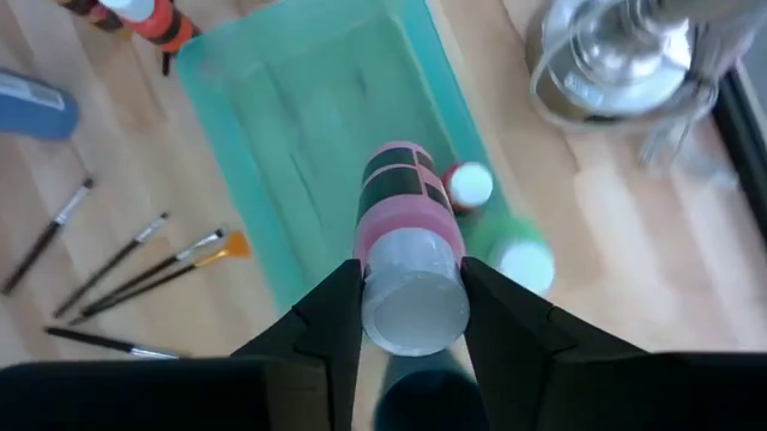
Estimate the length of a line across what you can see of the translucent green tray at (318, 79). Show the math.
True span: about 22.3 cm
Opposite edges: (225, 180), (455, 83)
Span in pixels = sqrt((455 - 225)^2 + (180 - 83)^2) = 250 px
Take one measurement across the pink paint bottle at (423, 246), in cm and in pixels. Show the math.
True span: about 3.1 cm
Opposite edges: (353, 252), (462, 244)
Span in pixels = sqrt((462 - 353)^2 + (252 - 244)^2) = 109 px
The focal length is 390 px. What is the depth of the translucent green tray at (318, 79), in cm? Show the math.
Depth = focal length * true span / span in pixels = 390 * 22.3 / 250 = 34.8 cm
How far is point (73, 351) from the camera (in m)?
0.350
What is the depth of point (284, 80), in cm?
34.5
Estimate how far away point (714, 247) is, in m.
0.350
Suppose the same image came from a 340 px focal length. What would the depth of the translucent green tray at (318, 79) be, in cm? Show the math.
Depth = focal length * true span / span in pixels = 340 * 22.3 / 250 = 30.3 cm
